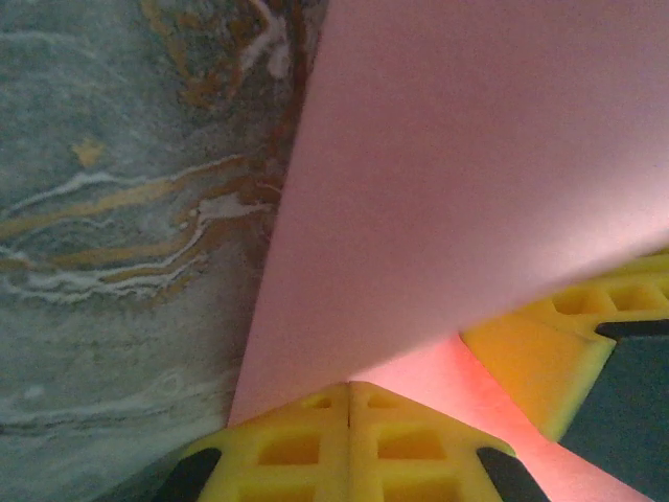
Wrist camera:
Determine whether the point at [274, 320] is positioned farther from the camera than the point at [628, 320]. Answer yes or no. no
Do you think the point at [183, 385] or the point at [566, 442] is closer to the camera? the point at [183, 385]
need distance the point at [274, 320] to the point at [290, 314] 3 millimetres
Give me the depth of the point at [76, 411]. 52 millimetres
Find the distance between the point at [76, 411] and the point at [566, 442]. 110 millimetres
Judging from the image, how far is the point at [427, 352] from the point at [628, 320]? 47 millimetres
Estimate depth: the point at [290, 314]. 72 millimetres
